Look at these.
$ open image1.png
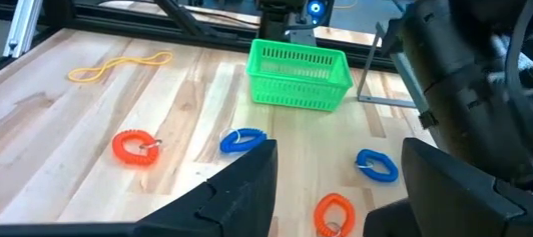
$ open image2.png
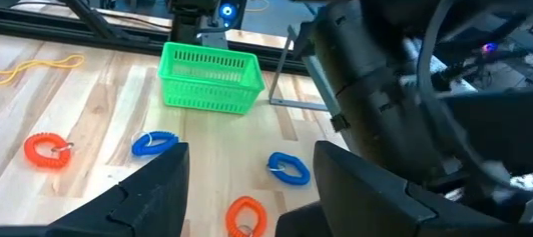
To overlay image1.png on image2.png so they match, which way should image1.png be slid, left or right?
left
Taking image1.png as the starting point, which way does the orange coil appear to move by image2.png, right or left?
left
